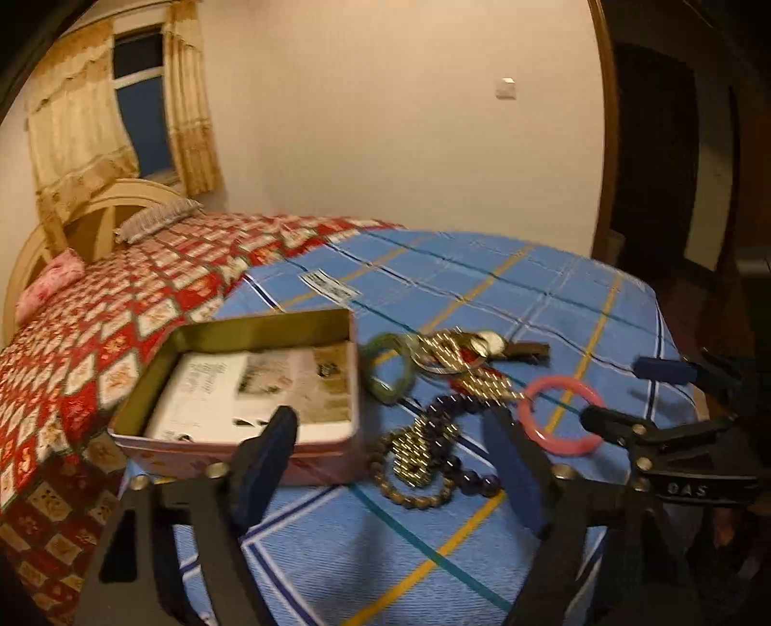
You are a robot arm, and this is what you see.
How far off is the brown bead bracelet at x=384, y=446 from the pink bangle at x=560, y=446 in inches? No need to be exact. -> 5 in
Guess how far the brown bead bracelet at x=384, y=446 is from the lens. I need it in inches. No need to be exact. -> 8 in
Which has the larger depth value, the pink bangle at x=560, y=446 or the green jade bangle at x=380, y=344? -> the green jade bangle
